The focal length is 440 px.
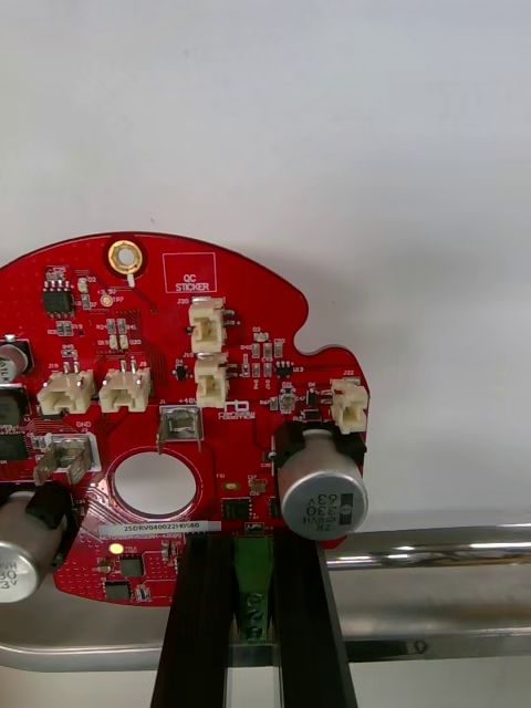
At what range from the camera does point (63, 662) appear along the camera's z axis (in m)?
0.132

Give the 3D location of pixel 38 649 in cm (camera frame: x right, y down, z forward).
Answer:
(-6.6, 9.4, 13.1)

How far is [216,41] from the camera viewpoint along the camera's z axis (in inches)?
3.95

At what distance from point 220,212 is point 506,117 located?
7.7cm

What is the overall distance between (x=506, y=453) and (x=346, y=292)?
0.085 metres

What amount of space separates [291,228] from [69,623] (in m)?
0.140

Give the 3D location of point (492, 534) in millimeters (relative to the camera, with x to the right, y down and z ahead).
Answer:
(90, 72, 162)

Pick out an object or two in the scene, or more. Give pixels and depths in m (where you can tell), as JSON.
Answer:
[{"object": "green connector", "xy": [252, 575]}, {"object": "circuit board", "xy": [166, 332], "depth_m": 0.092}]

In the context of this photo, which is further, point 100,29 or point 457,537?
point 457,537

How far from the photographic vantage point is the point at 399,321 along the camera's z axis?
129mm

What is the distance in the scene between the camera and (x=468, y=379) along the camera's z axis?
0.138 metres

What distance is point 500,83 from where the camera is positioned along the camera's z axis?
0.353 ft

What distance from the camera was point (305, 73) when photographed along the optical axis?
10.4cm

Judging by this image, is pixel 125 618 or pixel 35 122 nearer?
pixel 35 122

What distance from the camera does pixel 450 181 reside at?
0.115 metres

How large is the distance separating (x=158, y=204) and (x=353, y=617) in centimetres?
14.3

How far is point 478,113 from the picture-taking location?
0.110 meters

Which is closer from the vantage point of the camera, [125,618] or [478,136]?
[478,136]
